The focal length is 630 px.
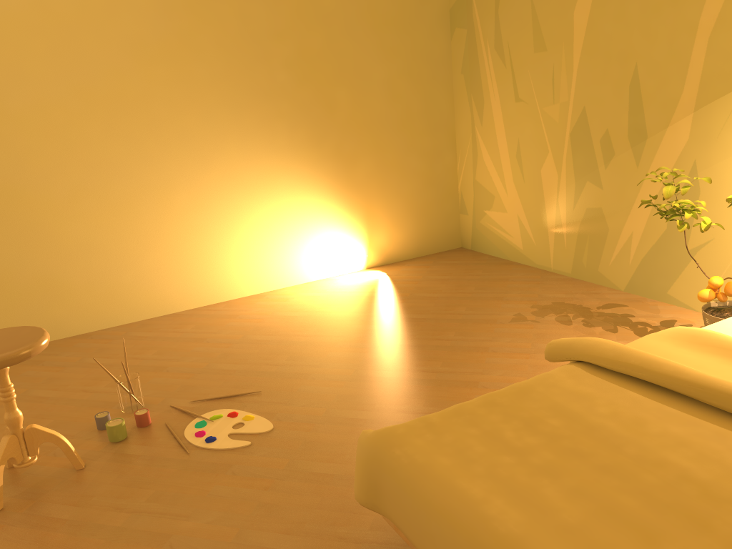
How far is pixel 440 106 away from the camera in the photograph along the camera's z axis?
480cm

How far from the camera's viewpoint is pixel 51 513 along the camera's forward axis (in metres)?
2.14

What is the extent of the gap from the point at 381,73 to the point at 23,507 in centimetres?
347

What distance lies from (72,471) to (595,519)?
1.95 m

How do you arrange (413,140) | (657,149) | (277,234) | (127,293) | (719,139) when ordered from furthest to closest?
(413,140) > (277,234) > (127,293) > (657,149) > (719,139)

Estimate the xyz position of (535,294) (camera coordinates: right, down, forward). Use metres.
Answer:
(1.03, 0.12, 3.86)

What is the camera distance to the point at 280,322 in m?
3.80

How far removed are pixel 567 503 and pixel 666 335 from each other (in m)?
0.97

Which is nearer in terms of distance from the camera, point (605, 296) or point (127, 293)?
point (605, 296)

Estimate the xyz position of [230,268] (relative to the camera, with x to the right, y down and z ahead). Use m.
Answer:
(-0.92, -0.04, 4.28)

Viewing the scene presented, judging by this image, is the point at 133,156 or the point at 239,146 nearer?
the point at 133,156

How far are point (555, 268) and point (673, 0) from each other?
174 centimetres

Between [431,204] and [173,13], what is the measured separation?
88.8 inches

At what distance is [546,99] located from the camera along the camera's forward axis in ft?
13.1

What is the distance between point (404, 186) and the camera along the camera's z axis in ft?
15.7

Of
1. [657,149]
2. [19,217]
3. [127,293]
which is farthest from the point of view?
[127,293]

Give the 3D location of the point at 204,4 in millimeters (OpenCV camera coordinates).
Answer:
(-987, -1646, 3866)

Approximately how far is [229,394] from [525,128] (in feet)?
8.64

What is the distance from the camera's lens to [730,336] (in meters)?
1.93

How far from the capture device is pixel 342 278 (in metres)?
4.59

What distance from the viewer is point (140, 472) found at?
2.34 meters

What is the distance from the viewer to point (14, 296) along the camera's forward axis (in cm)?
370

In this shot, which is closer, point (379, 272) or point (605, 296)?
point (605, 296)
